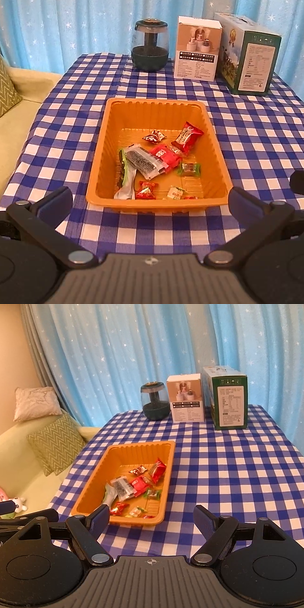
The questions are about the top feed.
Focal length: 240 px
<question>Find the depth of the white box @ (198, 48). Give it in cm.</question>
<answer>66.7 cm.</answer>
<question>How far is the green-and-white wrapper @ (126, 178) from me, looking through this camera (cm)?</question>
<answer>40.1 cm.</answer>
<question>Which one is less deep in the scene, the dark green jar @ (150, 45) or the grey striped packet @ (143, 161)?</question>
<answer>The grey striped packet.</answer>
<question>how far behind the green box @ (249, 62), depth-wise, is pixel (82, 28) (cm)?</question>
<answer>41.1 cm.</answer>
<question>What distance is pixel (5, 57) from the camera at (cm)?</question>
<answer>120.9 cm.</answer>
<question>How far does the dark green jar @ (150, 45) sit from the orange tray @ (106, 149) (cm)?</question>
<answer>47.4 cm.</answer>
